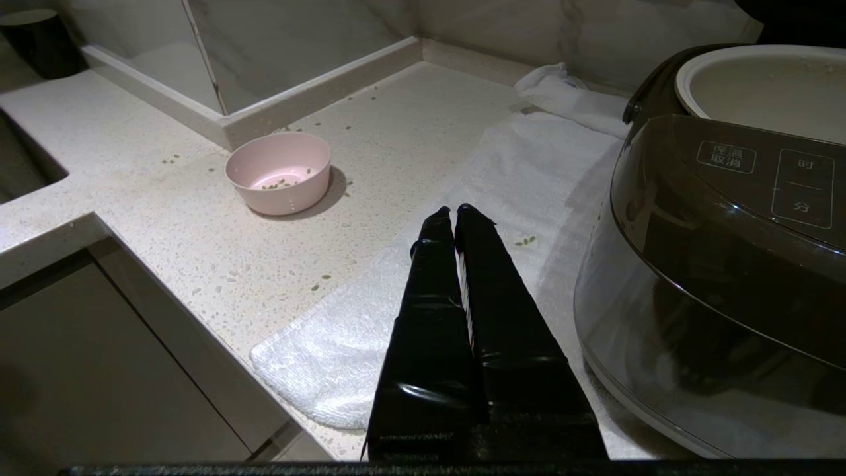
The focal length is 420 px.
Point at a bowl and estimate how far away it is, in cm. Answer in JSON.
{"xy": [278, 172], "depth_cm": 53.6}
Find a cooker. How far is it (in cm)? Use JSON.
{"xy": [720, 264], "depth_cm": 17.4}
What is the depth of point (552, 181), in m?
0.502
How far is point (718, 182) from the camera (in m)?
0.177
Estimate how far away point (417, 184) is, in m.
0.518
